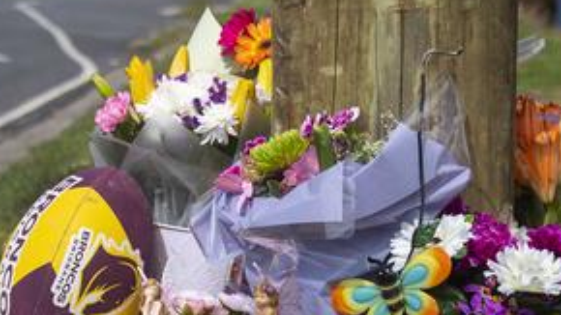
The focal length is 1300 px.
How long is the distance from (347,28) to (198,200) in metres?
0.66

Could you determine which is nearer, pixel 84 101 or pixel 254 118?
pixel 254 118

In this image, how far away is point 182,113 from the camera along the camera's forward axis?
3.14m

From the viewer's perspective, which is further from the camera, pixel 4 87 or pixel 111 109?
pixel 4 87

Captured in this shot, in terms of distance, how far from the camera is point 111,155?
3.40m

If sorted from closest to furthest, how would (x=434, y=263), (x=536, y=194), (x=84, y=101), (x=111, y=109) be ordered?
(x=434, y=263)
(x=536, y=194)
(x=111, y=109)
(x=84, y=101)

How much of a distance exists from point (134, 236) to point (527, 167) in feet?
3.16

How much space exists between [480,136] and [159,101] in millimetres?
900

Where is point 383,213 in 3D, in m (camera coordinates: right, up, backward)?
(0.20, -0.11, -2.52)

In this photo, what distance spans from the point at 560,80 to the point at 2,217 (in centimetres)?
673

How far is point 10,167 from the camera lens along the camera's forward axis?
7.97 meters

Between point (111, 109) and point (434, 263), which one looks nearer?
point (434, 263)

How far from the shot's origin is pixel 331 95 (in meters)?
2.71

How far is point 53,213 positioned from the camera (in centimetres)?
315

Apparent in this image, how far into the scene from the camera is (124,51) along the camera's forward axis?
16590mm

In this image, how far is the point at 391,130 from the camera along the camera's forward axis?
2.65 meters

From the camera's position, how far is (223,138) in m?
3.05

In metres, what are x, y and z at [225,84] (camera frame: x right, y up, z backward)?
(-0.13, 0.18, -3.16)

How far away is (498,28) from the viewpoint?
260 centimetres

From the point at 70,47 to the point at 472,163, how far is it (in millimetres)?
14305

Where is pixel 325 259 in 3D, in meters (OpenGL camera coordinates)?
(0.09, -0.20, -2.56)

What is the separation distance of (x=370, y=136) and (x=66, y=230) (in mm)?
837

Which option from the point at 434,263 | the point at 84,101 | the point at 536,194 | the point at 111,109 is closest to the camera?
the point at 434,263
